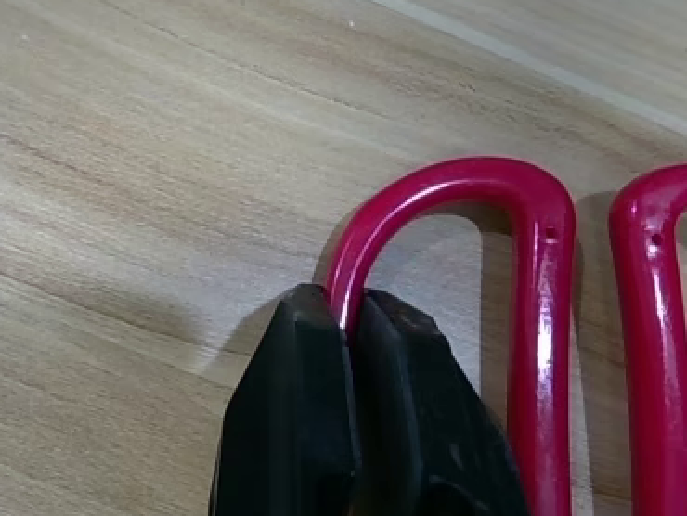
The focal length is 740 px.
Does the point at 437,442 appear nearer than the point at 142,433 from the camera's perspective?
Yes

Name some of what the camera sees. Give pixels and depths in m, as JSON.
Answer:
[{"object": "red scissors", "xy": [669, 366], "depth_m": 0.112}]

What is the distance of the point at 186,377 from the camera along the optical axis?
121 mm

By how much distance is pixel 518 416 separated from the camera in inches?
4.49

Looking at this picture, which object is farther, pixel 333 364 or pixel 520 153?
pixel 520 153

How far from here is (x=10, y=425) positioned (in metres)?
0.115

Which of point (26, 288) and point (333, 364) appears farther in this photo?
point (26, 288)

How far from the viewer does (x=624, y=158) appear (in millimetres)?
141

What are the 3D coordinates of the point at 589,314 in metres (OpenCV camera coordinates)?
(0.044, 0.010, 0.134)

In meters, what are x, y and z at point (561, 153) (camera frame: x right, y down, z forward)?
(0.040, -0.019, 0.140)

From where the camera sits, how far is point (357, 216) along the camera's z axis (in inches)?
4.75

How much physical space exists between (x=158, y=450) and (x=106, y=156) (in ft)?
0.172

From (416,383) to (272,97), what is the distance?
0.222 feet

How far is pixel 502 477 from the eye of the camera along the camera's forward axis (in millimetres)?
78

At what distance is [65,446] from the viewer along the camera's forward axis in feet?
0.379

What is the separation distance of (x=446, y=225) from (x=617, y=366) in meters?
0.039

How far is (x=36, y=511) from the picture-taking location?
11.2cm
